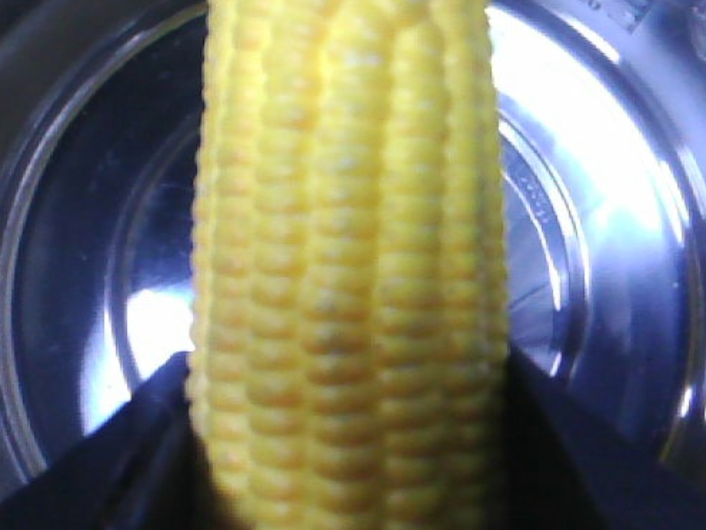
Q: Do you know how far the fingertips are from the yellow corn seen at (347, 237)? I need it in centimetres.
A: 4.4 cm
